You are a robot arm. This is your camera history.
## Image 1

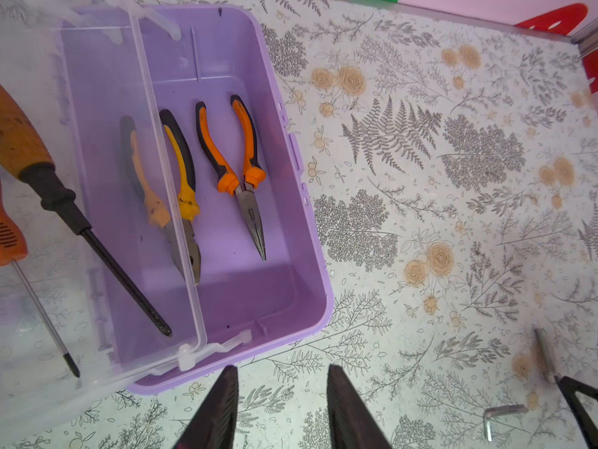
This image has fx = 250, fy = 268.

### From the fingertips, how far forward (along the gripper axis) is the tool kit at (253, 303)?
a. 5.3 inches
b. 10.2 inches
a

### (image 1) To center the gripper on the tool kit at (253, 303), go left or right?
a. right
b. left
b

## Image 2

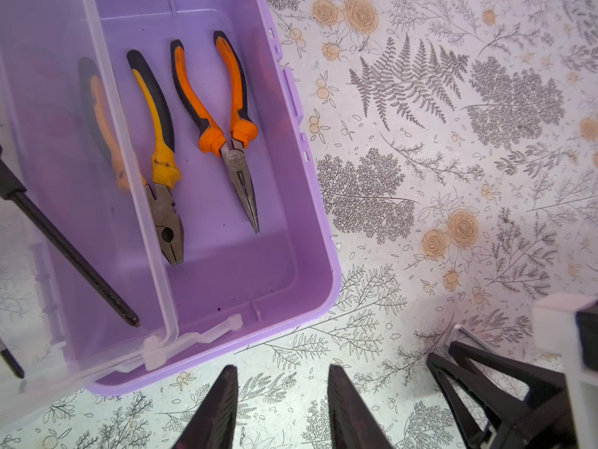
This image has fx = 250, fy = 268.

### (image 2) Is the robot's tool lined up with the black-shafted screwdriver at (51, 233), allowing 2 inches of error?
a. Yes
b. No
b

